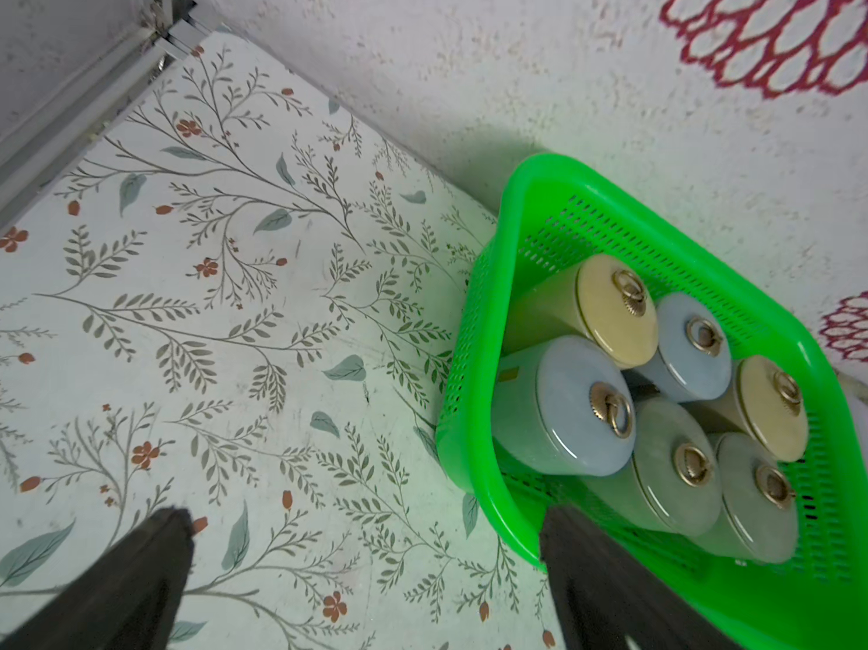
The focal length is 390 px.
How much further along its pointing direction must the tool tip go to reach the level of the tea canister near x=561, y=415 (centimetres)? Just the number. 10.8
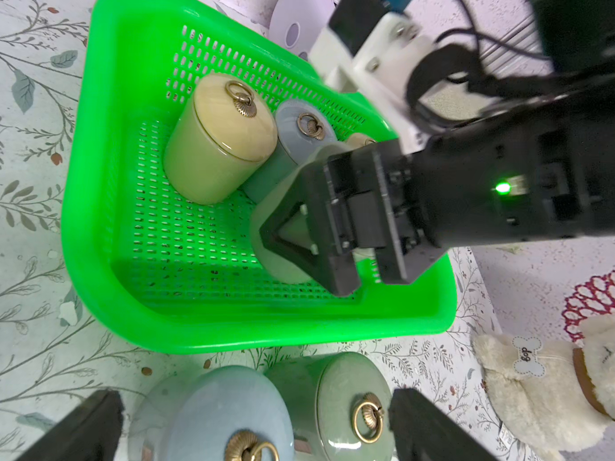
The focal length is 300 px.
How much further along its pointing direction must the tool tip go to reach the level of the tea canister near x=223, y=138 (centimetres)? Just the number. 17.2
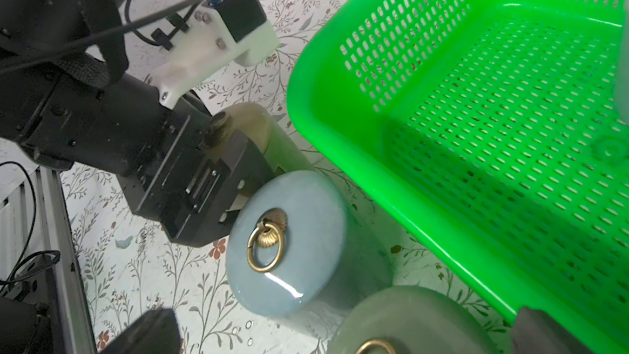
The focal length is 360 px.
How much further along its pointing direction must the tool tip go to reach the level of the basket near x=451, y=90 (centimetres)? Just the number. 24.3
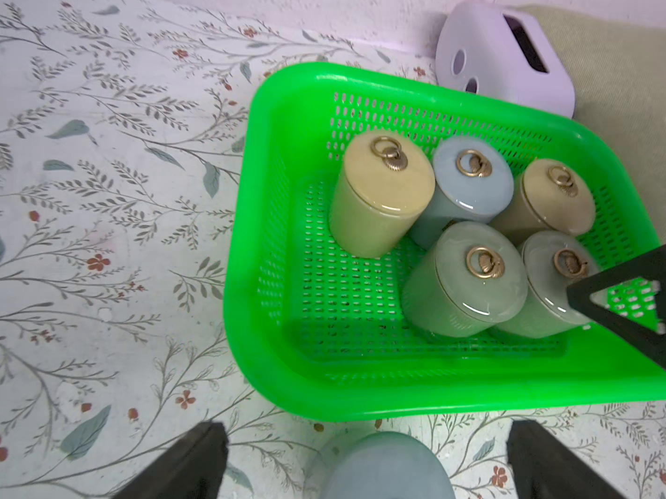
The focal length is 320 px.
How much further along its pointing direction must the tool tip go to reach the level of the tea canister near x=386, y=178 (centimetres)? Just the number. 18.0
